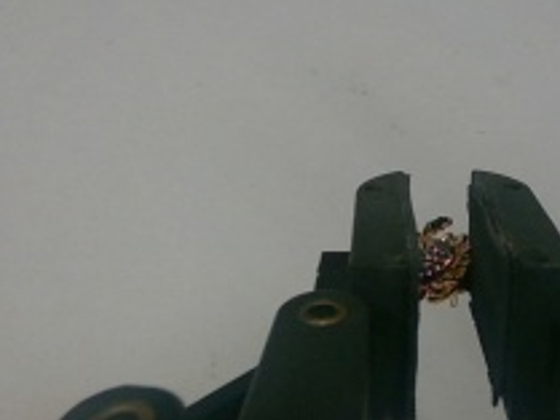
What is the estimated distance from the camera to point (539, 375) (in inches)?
2.90

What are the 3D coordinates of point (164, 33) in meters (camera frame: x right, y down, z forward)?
(-0.045, -0.072, 0.244)

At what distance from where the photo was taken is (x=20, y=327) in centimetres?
18.6

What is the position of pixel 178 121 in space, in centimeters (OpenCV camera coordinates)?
(-3.5, -3.2, 21.7)

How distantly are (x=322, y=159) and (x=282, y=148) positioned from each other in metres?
0.015

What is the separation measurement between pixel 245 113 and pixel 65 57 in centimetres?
8.3

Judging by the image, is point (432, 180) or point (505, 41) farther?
point (505, 41)

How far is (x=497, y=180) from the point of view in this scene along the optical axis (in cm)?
9.4

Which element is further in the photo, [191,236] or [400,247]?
[191,236]

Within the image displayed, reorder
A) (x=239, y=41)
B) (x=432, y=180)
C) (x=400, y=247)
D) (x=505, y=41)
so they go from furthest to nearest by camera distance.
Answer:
(x=239, y=41) → (x=505, y=41) → (x=432, y=180) → (x=400, y=247)

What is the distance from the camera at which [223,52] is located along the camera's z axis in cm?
23.2

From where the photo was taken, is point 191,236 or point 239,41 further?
point 239,41

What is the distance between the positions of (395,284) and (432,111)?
0.135 m

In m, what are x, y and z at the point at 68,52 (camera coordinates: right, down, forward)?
(-0.082, -0.063, 0.248)

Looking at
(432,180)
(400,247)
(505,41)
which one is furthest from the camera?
(505,41)

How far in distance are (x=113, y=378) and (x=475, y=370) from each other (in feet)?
0.323

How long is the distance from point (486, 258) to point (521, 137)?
117 mm

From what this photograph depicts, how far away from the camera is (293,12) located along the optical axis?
23.7 centimetres

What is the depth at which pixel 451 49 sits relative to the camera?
211mm

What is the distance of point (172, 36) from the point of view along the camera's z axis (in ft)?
0.796

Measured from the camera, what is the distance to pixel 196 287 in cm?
18.1

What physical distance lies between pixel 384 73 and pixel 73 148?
0.113 meters

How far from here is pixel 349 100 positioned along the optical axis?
0.680 feet
